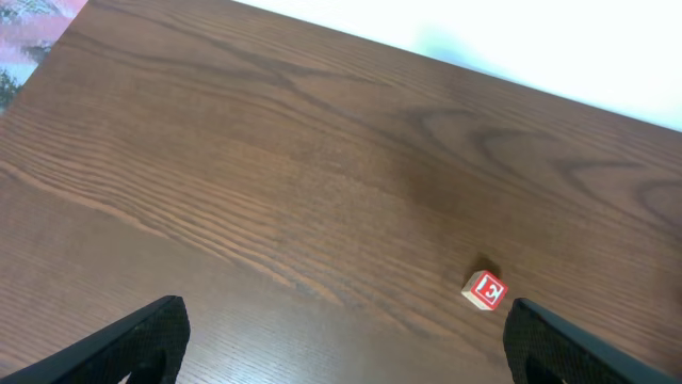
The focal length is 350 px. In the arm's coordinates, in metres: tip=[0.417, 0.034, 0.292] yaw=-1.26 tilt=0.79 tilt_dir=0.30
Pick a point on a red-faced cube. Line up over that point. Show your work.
Red-faced cube: pixel (484, 289)
Where the gripper would land: (336, 313)
Gap right in the picture ≈ 0.153 m
Gap up in the picture ≈ 0.025 m
Picture right, in the arm's axes = (cos(yaw), sin(yaw)) = (cos(-1.26), sin(-1.26)) = (0.306, -0.952)
Picture up, in the arm's axes = (-sin(yaw), cos(yaw)) = (0.952, 0.306)
Move = gap right * picture right + gap up * picture up = 0.153 * (0.306, -0.952) + 0.025 * (0.952, 0.306) = (0.071, -0.138) m
Target = tip + move = (0.417, 0.034) + (0.071, -0.138) = (0.488, -0.104) m
Distance to move = sqrt(0.071^2 + (-0.138)^2) = 0.155 m
Lined up before moving (within 0.02 m)? 0.155 >= 0.02, so no
